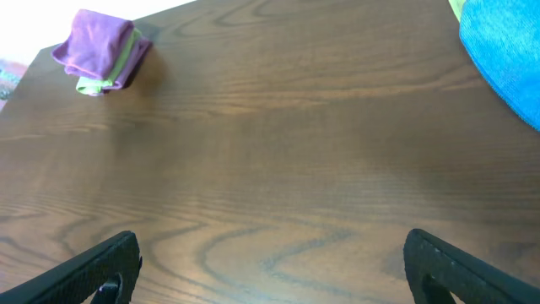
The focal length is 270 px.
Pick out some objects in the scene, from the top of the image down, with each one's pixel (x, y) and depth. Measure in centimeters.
blue cloth: [501, 38]; 32.9 cm
purple folded cloth: [95, 40]; 56.1 cm
purple folded cloth: [141, 46]; 63.5 cm
green cloth: [84, 85]; 58.6 cm

